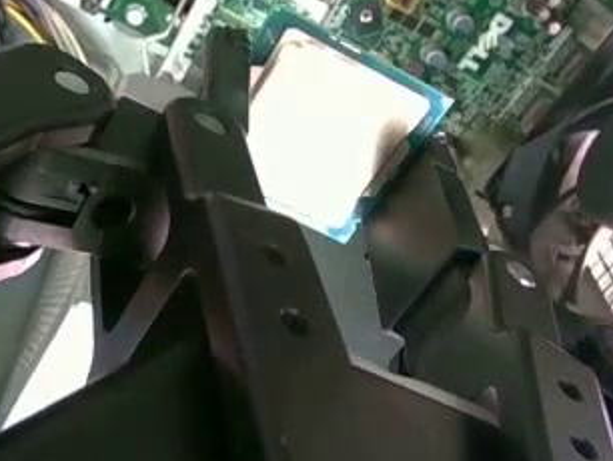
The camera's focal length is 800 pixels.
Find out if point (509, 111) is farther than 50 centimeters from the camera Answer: nope
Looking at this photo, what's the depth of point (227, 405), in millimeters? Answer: 74 millimeters.
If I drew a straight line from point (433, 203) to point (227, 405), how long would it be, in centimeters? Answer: Just about 7.5 centimeters.
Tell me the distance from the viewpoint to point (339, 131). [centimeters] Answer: Point (339, 131) sits about 14.7 centimeters away.
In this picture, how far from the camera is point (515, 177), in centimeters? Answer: The depth is 27.3 centimeters.
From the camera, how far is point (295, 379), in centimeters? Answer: The camera is 7.4 centimeters from point (295, 379).
